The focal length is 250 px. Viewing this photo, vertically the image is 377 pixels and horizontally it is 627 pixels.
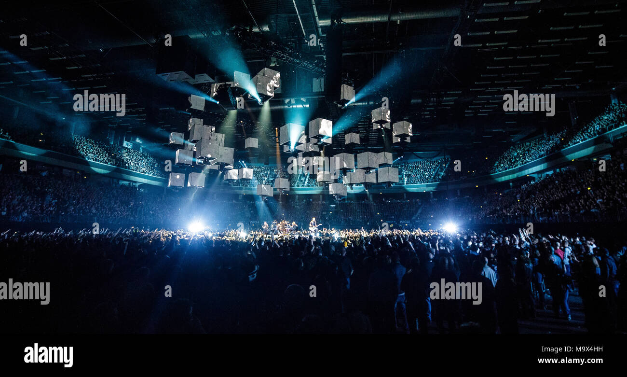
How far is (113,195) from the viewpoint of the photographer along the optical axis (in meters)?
22.8

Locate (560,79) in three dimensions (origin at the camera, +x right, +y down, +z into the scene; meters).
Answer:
(11.99, -5.29, 12.32)

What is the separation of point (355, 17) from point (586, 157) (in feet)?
63.0

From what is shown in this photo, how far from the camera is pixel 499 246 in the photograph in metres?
8.38

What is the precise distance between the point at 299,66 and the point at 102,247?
853 cm

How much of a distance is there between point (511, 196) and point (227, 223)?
31.1 metres

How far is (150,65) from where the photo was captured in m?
11.2

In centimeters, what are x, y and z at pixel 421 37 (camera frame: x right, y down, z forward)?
(395, -550, 926)

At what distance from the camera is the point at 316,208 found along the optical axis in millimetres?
37156

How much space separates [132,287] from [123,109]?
10939mm

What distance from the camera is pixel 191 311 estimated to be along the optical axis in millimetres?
2750

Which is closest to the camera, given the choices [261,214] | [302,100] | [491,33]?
[491,33]

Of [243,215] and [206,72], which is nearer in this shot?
[206,72]

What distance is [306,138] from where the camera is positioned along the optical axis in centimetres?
1244

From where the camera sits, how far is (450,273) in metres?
4.65

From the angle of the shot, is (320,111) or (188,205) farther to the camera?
(188,205)

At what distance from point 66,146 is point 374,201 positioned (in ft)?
110

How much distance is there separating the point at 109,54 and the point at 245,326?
12.5 meters

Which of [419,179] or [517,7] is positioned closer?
[517,7]

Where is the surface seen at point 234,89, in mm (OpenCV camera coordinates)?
(-2607, -3249, 8344)

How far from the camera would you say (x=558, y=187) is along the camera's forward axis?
17.3 meters

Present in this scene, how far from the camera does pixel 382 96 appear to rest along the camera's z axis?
1048cm

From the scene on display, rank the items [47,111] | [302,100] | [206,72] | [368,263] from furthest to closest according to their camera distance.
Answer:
[47,111], [302,100], [206,72], [368,263]
